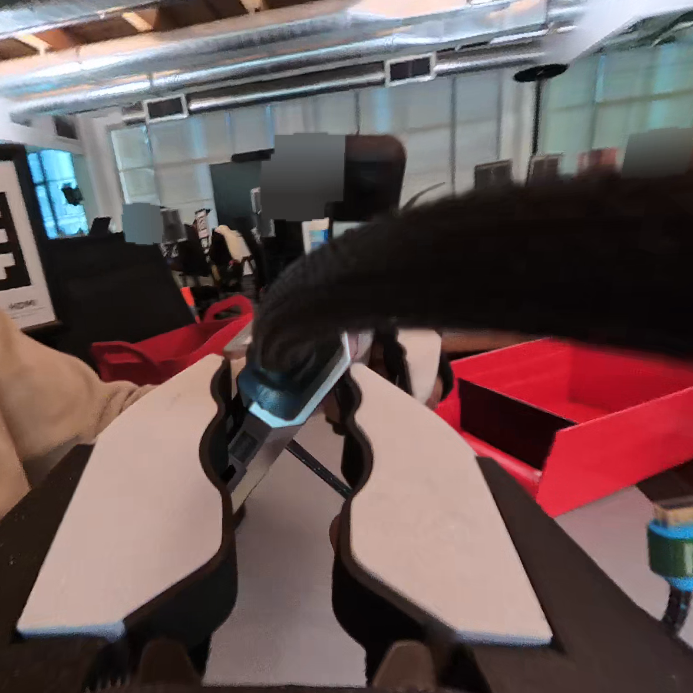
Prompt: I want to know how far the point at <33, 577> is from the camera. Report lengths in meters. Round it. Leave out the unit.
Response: 0.06

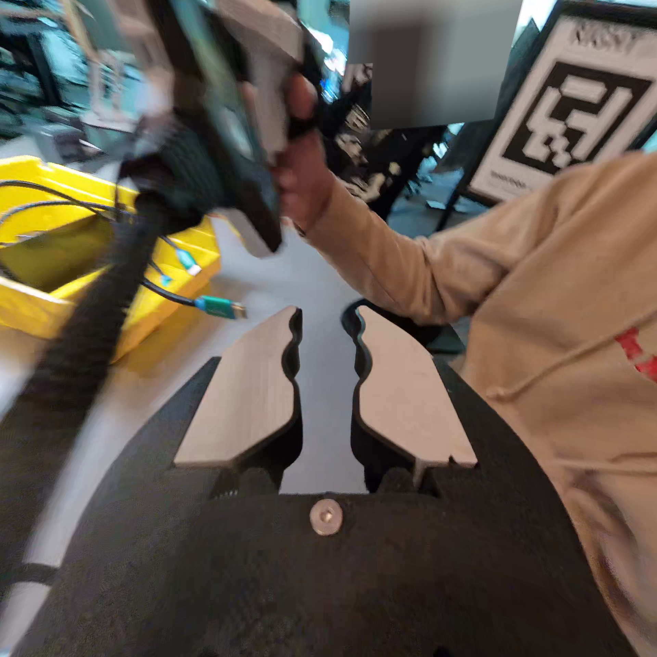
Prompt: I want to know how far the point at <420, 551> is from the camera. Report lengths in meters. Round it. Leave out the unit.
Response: 0.05

